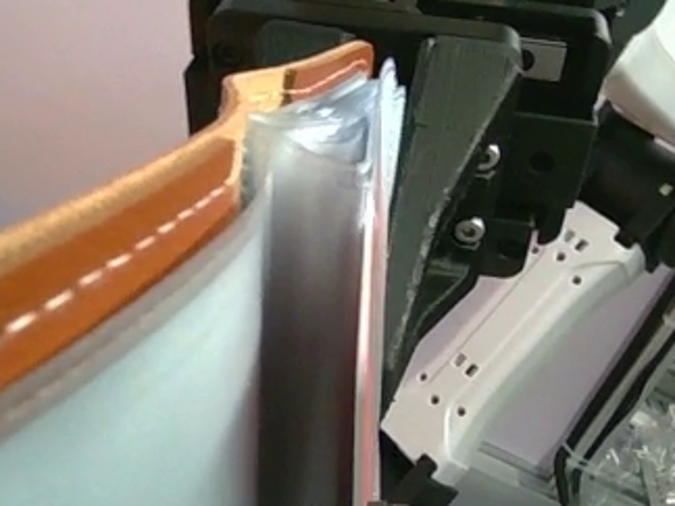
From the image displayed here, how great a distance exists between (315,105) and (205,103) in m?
0.10

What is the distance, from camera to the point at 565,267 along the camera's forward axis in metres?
0.50

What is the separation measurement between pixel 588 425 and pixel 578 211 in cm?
41.1

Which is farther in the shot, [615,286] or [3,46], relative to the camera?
[3,46]

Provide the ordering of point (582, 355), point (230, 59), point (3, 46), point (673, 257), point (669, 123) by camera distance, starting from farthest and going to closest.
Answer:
1. point (582, 355)
2. point (3, 46)
3. point (673, 257)
4. point (669, 123)
5. point (230, 59)

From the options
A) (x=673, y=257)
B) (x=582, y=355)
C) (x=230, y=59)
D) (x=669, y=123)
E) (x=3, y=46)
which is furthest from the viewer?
(x=582, y=355)

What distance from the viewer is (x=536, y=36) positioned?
190 millimetres

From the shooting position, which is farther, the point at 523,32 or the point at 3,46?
the point at 3,46

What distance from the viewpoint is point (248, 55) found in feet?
0.61

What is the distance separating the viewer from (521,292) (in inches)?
20.12

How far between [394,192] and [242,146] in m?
0.08

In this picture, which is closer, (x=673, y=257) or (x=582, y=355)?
(x=673, y=257)

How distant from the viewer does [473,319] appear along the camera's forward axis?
520mm

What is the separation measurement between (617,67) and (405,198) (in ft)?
0.81

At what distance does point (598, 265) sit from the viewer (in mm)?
495

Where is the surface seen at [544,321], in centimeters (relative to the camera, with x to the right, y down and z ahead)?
(12.8, 4.2, 50.1)

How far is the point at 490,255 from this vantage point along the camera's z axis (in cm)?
20.8

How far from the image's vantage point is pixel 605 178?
50.2 centimetres

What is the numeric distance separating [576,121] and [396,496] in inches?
13.95

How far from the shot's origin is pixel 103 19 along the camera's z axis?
74.7cm

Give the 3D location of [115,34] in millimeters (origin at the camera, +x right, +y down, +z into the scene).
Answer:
(-203, -200, 751)

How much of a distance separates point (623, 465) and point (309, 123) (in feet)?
2.84

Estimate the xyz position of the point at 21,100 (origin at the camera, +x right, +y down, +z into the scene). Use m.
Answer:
(-0.299, -0.144, 0.777)
